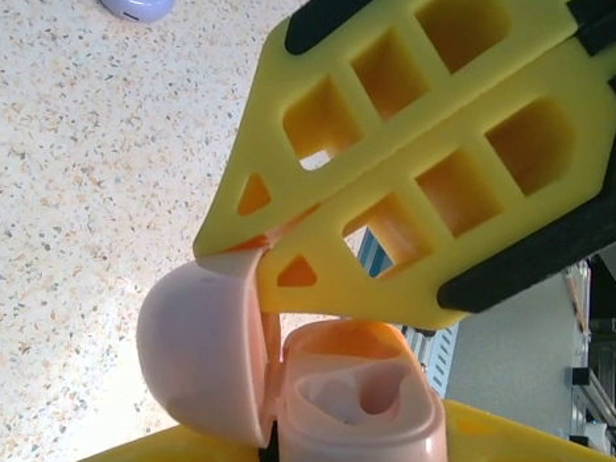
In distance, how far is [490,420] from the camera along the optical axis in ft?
0.25

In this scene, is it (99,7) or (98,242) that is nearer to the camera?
(98,242)

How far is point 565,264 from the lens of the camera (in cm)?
6.5

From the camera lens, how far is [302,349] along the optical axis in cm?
8.0

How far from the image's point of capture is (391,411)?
0.07 metres

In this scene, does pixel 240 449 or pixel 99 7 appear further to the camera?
pixel 99 7

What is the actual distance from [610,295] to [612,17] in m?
3.61

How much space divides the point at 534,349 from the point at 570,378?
160mm

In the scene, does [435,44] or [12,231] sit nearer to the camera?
[435,44]

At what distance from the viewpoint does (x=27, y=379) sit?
229 millimetres

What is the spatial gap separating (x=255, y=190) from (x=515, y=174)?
0.127ft

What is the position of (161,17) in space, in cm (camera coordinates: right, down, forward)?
(-8.6, -12.6, 31.1)

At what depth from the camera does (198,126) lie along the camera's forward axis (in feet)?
1.05

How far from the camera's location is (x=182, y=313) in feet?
0.21

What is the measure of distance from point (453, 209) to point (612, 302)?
3636 mm

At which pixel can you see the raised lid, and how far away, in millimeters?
(201,342), 63 millimeters

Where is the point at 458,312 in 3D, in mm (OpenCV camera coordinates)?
(21, 11, 70)

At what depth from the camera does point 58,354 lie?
9.45 inches
